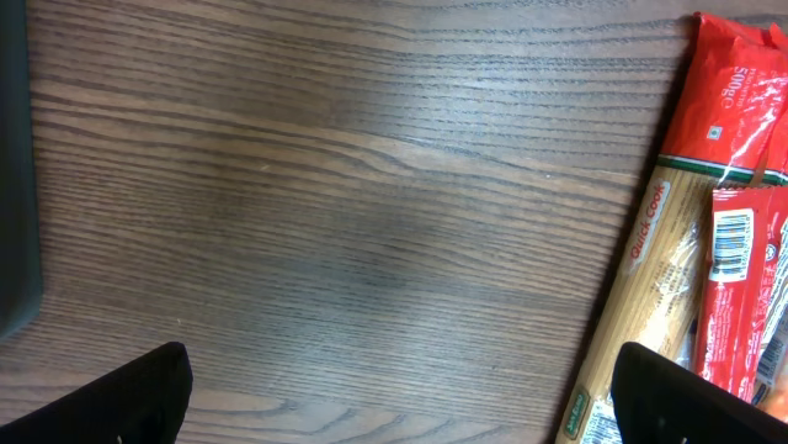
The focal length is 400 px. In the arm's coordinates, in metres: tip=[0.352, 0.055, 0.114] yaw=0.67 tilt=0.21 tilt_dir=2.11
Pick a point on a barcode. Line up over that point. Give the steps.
Barcode: at (731, 242)
Spot straight below the gripper: (387, 231)
Error right in the picture ≈ 0.151 m
Error up in the picture ≈ 0.007 m, ignoring height (the point only appears below the landing spot because of the viewpoint)
Picture right, in the arm's axes = (cos(yaw), sin(yaw)) = (cos(0.67), sin(0.67)) = (0.784, 0.621)
Picture up, in the arm's axes = (-sin(yaw), cos(yaw)) = (-0.621, 0.784)
Move = error right * picture right + error up * picture up = 0.151 * (0.784, 0.621) + 0.007 * (-0.621, 0.784) = (0.114, 0.099) m
New position = tip + move = (0.352, 0.055) + (0.114, 0.099) = (0.466, 0.154) m
Distance to move = sqrt(0.114^2 + 0.099^2) = 0.151 m
Lined up before the move (within 0.02 m)? 0.151 >= 0.02, so no
